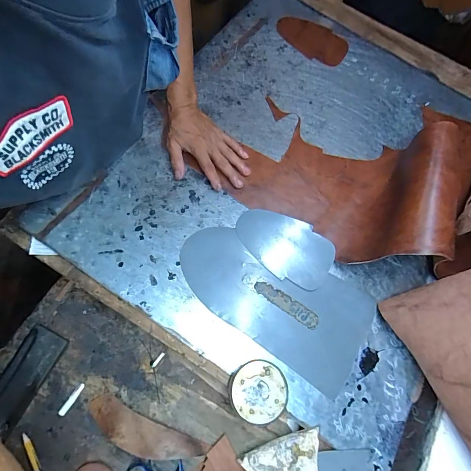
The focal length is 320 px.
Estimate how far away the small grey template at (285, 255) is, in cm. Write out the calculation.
Endpoints: (236, 222), (330, 269)
True span ≈ 17.3 cm
Apparent span = sqrt((330 - 236)^2 + (269 - 222)^2) = 105 px
Distance from the camera = focal length * true span / apparent span = 320 * 17.3 / 105 = 52.7 cm
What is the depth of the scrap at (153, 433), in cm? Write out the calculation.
Endpoints: (92, 399), (200, 456)
True span ≈ 15.9 cm
Apparent span = sqrt((200 - 92)^2 + (456 - 399)^2) = 122 px
Distance from the camera = focal length * true span / apparent span = 320 * 15.9 / 122 = 41.7 cm
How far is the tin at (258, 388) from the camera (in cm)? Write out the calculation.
Endpoints: (258, 359), (258, 425)
True span ≈ 9.0 cm
Apparent span = 425 - 359 = 66 px
Distance from the camera = focal length * true span / apparent span = 320 * 9.0 / 66 = 43.6 cm
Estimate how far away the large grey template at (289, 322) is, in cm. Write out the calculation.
Endpoints: (189, 236), (356, 359)
True span ≈ 32.1 cm
Apparent span = sqrt((356 - 189)^2 + (359 - 236)^2) = 207 px
Distance from the camera = focal length * true span / apparent span = 320 * 32.1 / 207 = 49.6 cm
